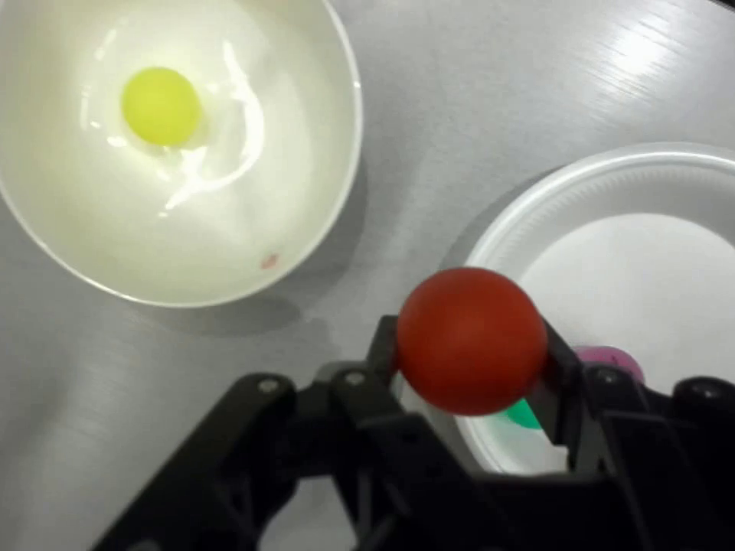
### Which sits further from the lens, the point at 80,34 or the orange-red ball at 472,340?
The point at 80,34.

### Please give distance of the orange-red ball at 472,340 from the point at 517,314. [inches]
About 0.6 in.

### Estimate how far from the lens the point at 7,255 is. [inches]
About 13.3 in.

